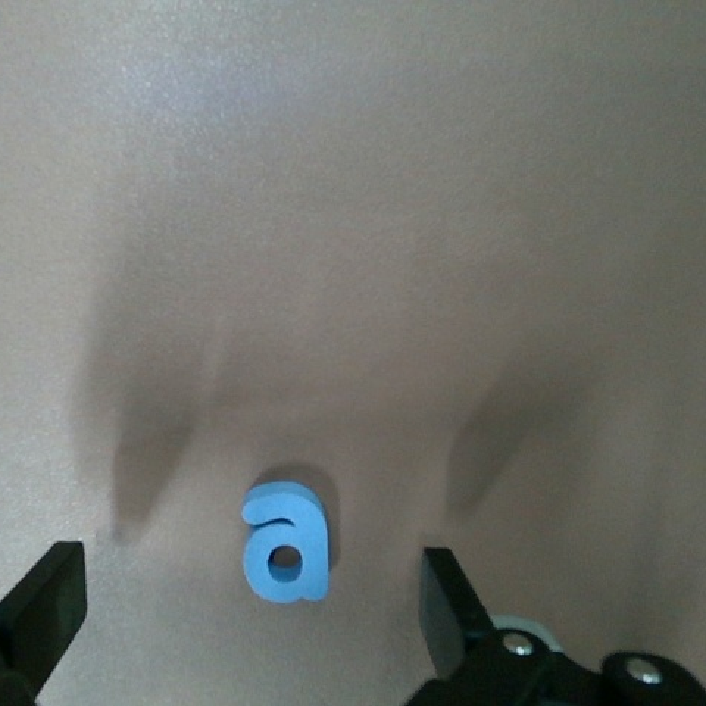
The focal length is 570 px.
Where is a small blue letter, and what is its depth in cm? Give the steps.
Location: (283, 514)
Edges: (283, 482), (287, 601)
Apparent size = sqrt((287 - 283)^2 + (601 - 482)^2) = 119 px
Physical size ≈ 3.4 cm
Depth = focal length * physical size / apparent size = 570 * 3.4 / 119 = 16.3 cm
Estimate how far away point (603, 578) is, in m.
0.167
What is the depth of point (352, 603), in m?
0.167
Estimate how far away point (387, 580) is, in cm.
16.6
